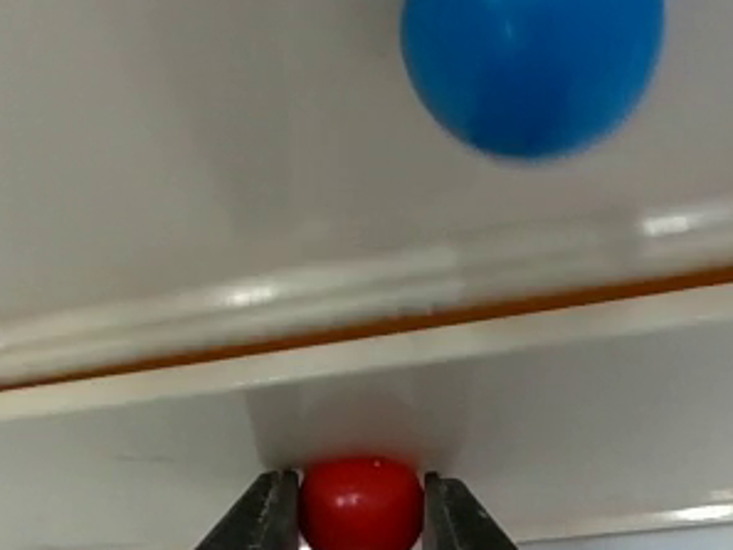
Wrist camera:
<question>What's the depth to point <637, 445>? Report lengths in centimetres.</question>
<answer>That's 13.5 centimetres.</answer>
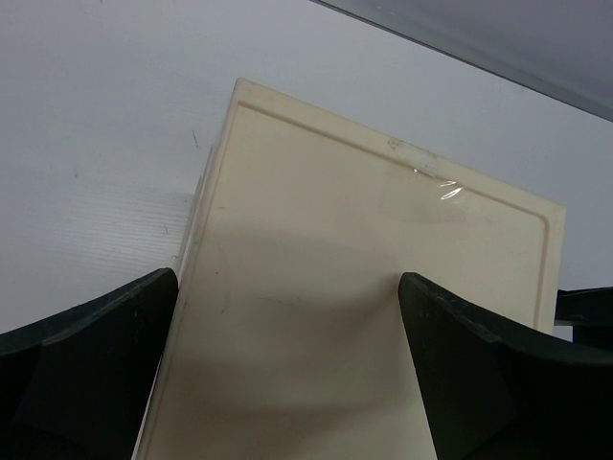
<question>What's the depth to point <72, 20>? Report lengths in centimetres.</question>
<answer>That's 33.3 centimetres.</answer>
